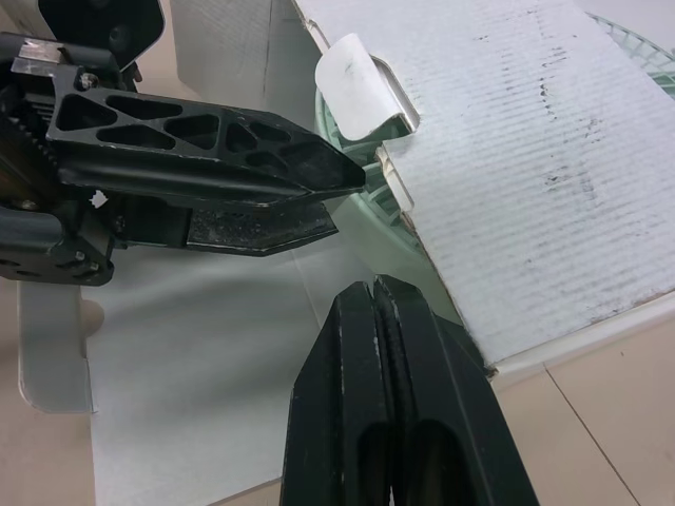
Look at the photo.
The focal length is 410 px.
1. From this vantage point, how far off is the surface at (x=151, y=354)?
approx. 14.8 cm
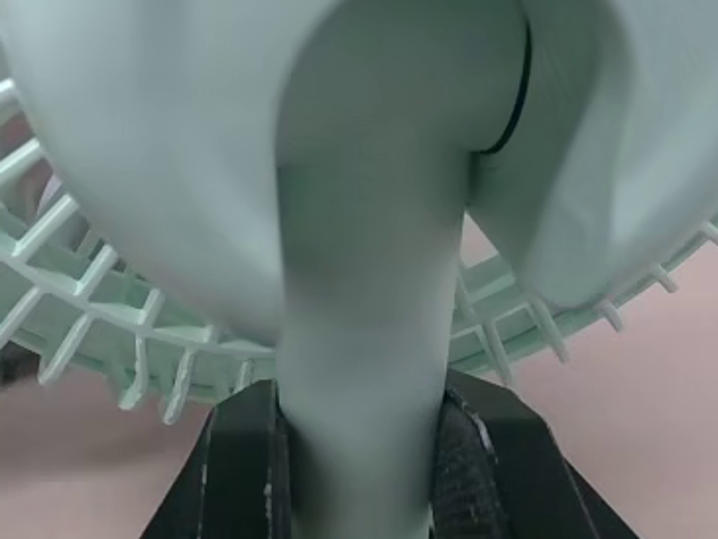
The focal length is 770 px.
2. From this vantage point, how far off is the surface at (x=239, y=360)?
approx. 9.9 cm
